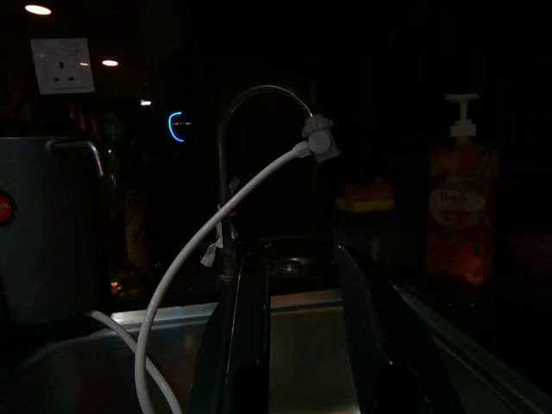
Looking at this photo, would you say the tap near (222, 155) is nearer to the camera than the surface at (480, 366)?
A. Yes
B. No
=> B.
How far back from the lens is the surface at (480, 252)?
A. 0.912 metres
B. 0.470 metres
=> B.
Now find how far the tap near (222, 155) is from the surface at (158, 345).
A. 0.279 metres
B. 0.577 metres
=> A.
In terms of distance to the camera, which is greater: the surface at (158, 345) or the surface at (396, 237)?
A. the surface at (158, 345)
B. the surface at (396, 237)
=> B.
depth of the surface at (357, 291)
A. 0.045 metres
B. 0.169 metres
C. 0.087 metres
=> C.
